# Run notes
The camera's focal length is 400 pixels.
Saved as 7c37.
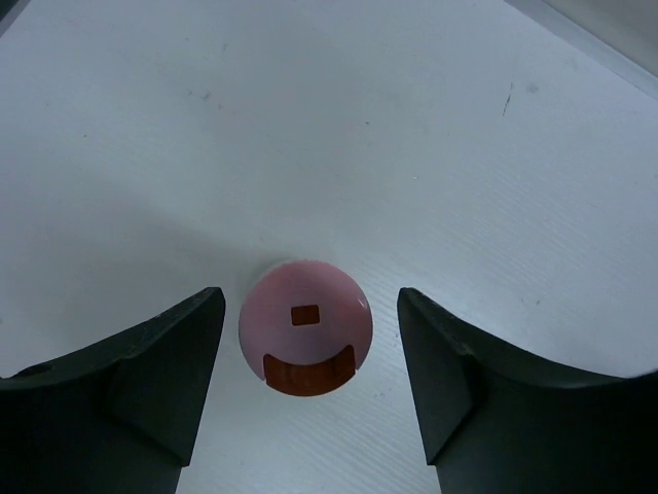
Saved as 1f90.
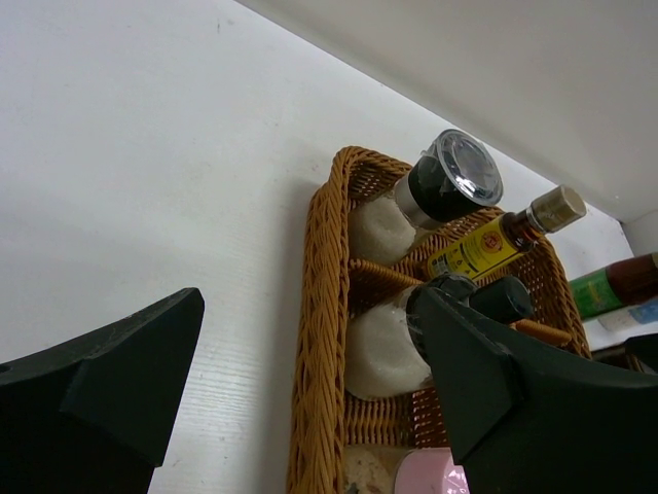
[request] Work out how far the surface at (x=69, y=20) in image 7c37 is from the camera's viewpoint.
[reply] 25 cm
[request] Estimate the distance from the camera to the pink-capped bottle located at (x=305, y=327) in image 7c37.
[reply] 14 cm
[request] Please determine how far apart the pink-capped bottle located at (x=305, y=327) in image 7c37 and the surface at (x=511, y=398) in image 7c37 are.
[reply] 8 cm
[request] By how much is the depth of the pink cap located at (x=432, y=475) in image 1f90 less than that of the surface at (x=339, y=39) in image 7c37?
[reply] 8 cm
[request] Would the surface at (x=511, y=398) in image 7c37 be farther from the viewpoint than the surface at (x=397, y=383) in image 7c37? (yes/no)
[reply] no
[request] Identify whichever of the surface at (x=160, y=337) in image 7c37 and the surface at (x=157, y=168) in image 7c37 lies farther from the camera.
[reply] the surface at (x=157, y=168) in image 7c37
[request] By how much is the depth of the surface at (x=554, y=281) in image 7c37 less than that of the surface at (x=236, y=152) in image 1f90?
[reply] 10 cm
